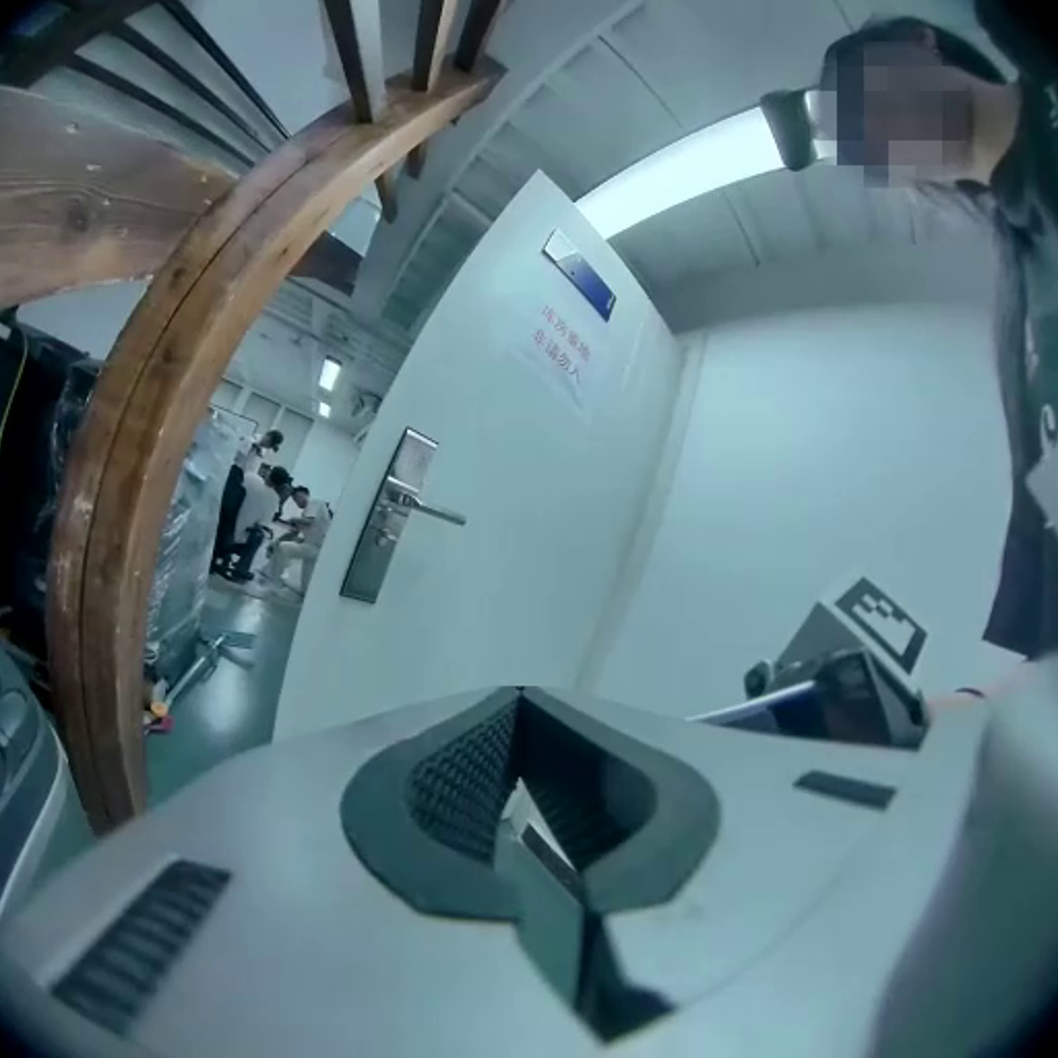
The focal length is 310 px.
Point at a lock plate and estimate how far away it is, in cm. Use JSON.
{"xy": [393, 513], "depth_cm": 56.1}
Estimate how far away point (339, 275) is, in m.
1.37
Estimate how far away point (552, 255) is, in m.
0.67
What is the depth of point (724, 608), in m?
0.80
